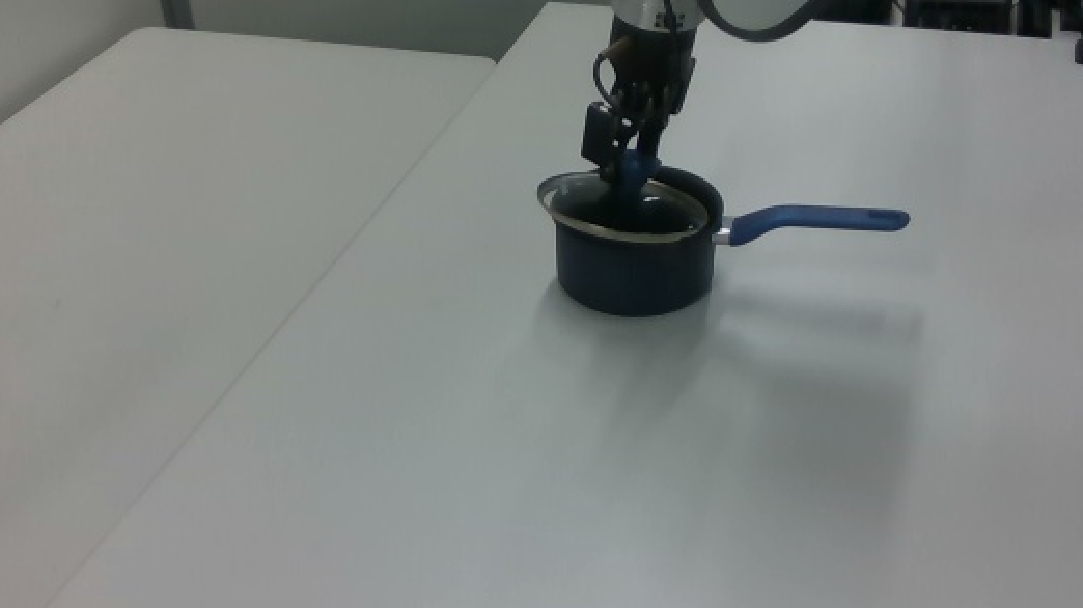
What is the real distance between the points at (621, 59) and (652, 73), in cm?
3.1
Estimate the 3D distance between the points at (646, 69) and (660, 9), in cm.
6.4
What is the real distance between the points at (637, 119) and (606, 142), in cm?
3.9
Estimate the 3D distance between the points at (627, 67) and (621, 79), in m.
0.016
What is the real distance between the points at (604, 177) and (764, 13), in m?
0.294
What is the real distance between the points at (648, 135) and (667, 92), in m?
0.075
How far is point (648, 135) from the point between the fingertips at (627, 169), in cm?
3.8
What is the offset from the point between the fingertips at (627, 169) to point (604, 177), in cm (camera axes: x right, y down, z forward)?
-2.6, 1.2, -3.1
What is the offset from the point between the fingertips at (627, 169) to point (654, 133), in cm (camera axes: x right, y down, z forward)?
2.5, -3.3, -0.6
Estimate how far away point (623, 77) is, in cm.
113.0
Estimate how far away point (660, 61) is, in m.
1.107
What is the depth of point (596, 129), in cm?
114.6
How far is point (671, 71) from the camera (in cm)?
111.8
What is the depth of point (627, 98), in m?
1.136
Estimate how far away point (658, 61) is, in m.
1.107
